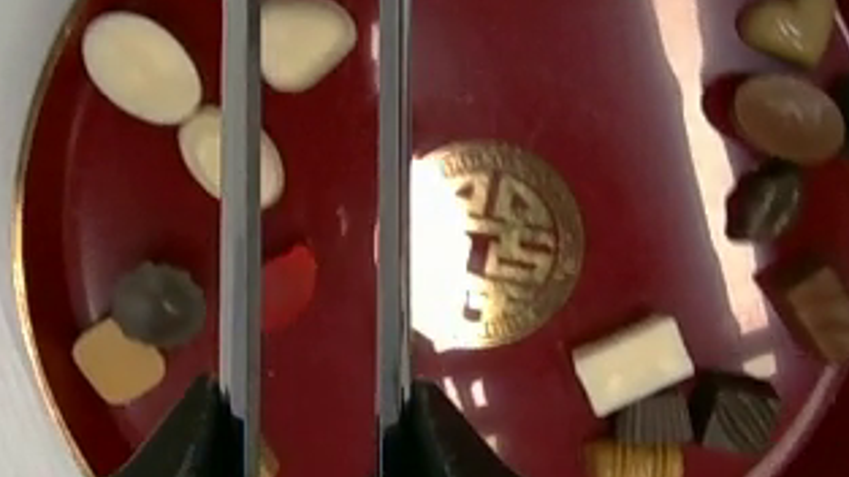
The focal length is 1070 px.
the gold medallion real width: 5.7 centimeters
